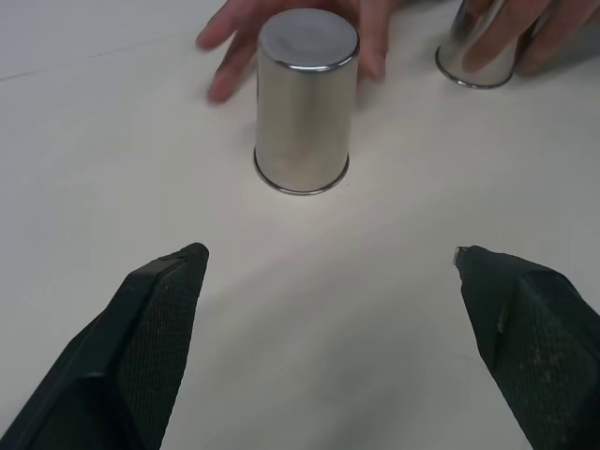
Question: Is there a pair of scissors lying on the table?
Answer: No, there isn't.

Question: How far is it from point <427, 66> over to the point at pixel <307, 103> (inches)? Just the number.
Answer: 5.7

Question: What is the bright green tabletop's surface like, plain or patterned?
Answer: The tabletop is whitish, not green, and plain.

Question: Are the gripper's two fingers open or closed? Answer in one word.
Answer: Open

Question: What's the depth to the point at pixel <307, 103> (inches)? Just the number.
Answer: 7.2

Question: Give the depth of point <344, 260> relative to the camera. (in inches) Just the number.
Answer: 7.6

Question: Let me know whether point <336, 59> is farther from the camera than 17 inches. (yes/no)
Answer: No

